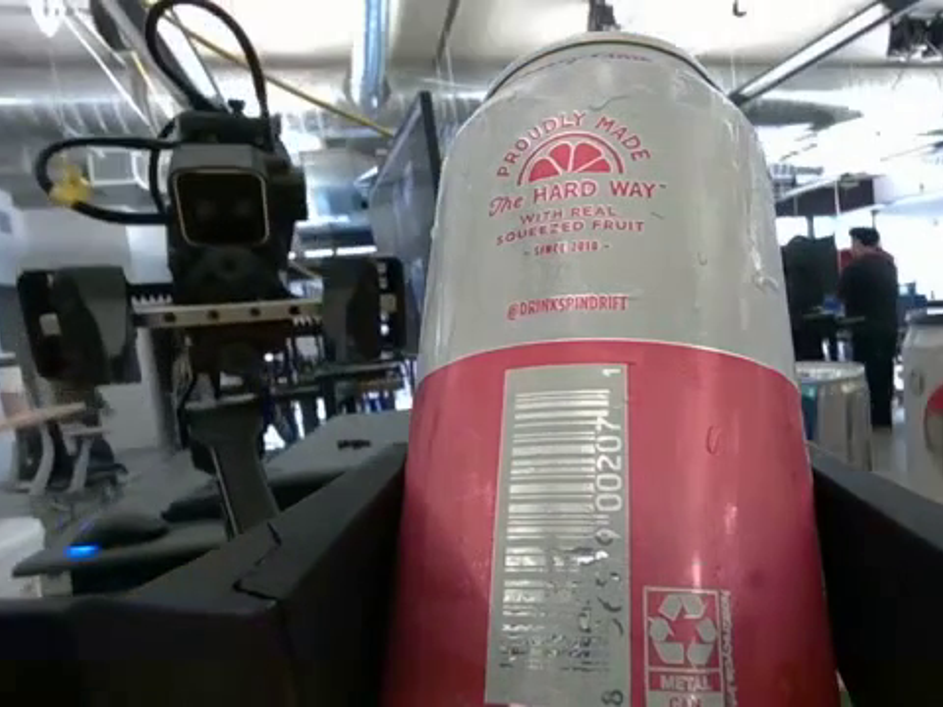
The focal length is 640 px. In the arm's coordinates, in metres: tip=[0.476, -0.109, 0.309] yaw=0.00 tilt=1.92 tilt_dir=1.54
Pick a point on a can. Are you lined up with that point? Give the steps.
Can: pixel (610, 395)
Spot straight below the gripper: (606, 464)
Offset right in the image ≈ -0.001 m
Offset up in the image ≈ -0.028 m (measured in the arm's xy plane; from this camera angle, the point appears above the landing spot)
Image right, in the arm's axes = (cos(yaw), sin(yaw)) = (cos(0.00), sin(0.00)) = (1.000, 0.000)
Image up, in the arm's axes = (-sin(yaw), cos(yaw)) = (0.000, 1.000)
Move = offset right * image right + offset up * image up = -0.001 * (1.000, 0.000) + (-0.028) * (0.000, 1.000) = (-0.001, -0.028) m
Target = tip + move = (0.476, -0.109) + (-0.001, -0.028) = (0.475, -0.137) m
Distance to move = sqrt((-0.001)^2 + (-0.028)^2) = 0.028 m
Lined up (within 0.02 m)? 0.028 >= 0.02, so no
